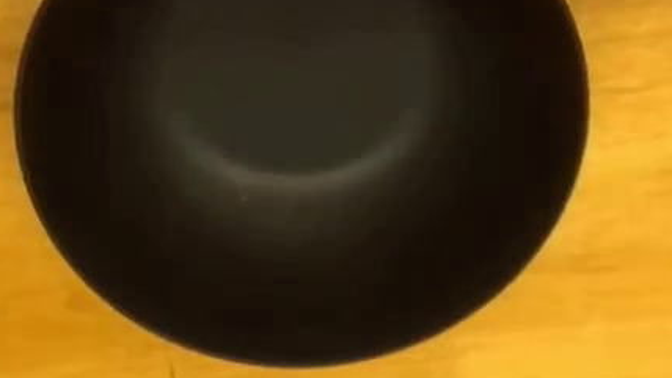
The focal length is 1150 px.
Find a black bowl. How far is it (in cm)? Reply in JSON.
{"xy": [302, 99], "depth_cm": 40.0}
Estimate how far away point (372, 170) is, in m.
0.412
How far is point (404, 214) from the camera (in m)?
0.409
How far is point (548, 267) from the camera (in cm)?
45.6
